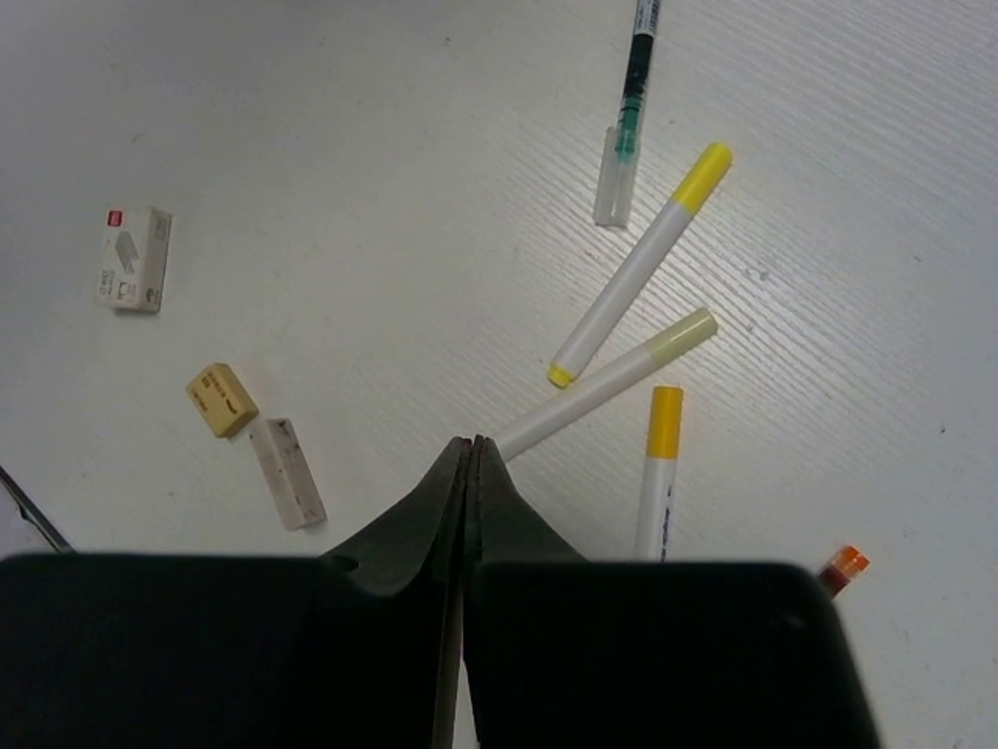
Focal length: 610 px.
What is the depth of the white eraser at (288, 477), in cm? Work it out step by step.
Real span: about 5.3 cm
Edges: (267, 420), (306, 524)
Span in pixels = sqrt((306 - 267)^2 + (524 - 420)^2) = 111 px
Depth = focal length * real span / span in pixels = 610 * 5.3 / 111 = 29.1 cm
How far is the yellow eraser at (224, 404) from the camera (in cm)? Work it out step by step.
Real span: about 3.5 cm
Edges: (202, 372), (240, 427)
Span in pixels = sqrt((240 - 202)^2 + (427 - 372)^2) = 67 px
Depth = focal length * real span / span in pixels = 610 * 3.5 / 67 = 31.9 cm
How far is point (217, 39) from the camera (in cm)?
33.2
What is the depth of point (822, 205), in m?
0.25
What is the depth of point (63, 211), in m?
0.35
